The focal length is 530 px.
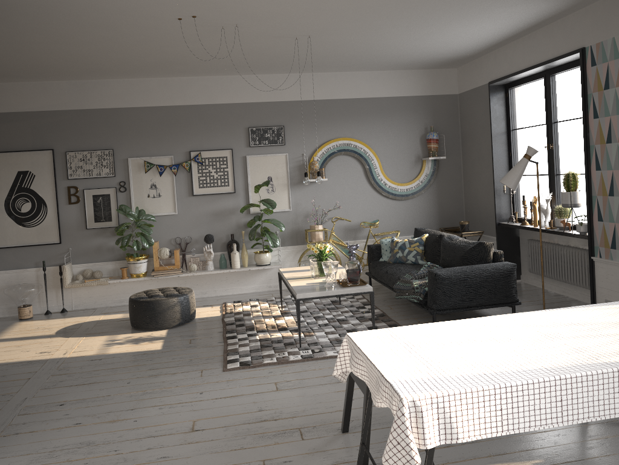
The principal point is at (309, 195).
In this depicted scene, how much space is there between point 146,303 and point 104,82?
3.10 metres

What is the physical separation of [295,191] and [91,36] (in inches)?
134

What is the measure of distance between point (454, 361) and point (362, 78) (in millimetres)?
5982

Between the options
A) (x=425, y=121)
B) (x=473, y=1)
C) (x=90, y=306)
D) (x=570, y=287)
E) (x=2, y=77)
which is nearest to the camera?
(x=473, y=1)

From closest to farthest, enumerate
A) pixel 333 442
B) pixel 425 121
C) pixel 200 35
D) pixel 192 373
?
pixel 333 442, pixel 192 373, pixel 200 35, pixel 425 121

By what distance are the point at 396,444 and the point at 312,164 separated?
18.8ft

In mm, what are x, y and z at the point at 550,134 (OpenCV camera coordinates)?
(2752, -705, 6110)

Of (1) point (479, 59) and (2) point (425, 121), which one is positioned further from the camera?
(2) point (425, 121)

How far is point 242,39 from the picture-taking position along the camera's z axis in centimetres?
547

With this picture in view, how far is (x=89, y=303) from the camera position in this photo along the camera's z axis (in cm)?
708

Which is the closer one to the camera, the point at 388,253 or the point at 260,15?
the point at 260,15

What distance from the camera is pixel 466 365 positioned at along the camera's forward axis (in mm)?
2089

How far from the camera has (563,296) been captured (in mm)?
6128

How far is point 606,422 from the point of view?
3158 mm

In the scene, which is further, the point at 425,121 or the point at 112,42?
the point at 425,121

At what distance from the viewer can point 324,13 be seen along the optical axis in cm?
477

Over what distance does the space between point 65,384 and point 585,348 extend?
153 inches

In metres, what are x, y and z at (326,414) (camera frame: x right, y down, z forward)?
(0.11, 1.43, 3.50)

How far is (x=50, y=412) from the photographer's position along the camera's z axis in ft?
12.5

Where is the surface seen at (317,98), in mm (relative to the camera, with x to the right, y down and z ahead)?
(115, -1372, 7535)

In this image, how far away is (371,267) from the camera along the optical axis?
6.89m

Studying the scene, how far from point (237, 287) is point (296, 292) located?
272 centimetres

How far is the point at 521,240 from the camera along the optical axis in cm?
699
